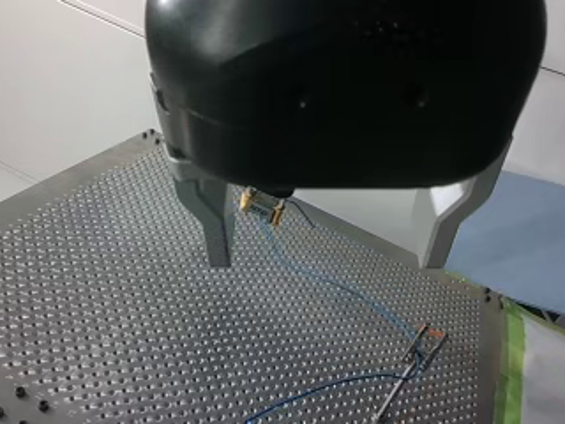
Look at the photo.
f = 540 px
<question>Is the connector at column 262, row 209 less than 36 cm from the camera?</question>
<answer>Nope</answer>
<question>Is pixel column 219, row 391 less than 200 cm from the camera?</question>
<answer>Yep</answer>
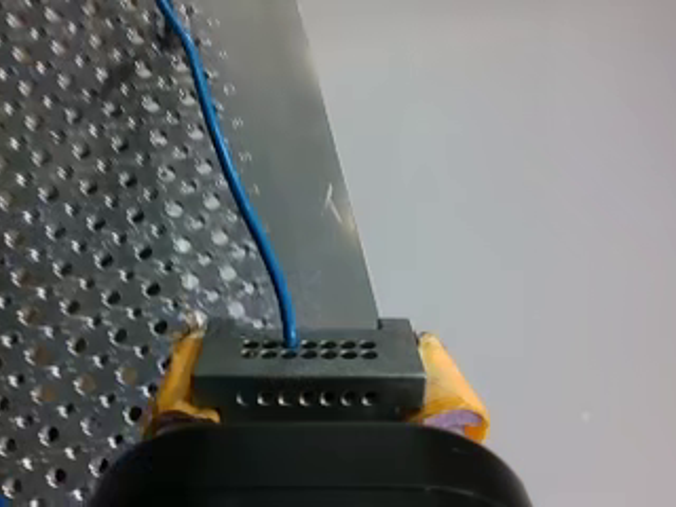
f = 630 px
<question>Is pixel column 13, row 290 less than 19 cm from the camera?</question>
<answer>Nope</answer>
<question>Is pixel column 556, row 98 less than 21 cm from the camera?</question>
<answer>Nope</answer>
